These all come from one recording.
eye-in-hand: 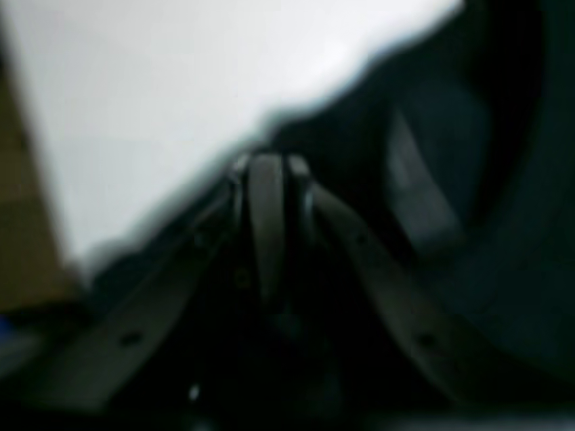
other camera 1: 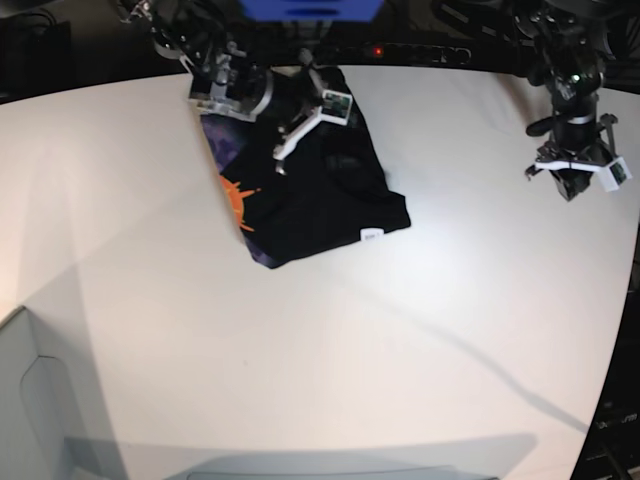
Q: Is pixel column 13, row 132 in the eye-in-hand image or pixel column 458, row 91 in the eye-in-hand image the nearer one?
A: Pixel column 458, row 91 in the eye-in-hand image.
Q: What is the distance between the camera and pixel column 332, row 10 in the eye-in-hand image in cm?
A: 17.2 centimeters.
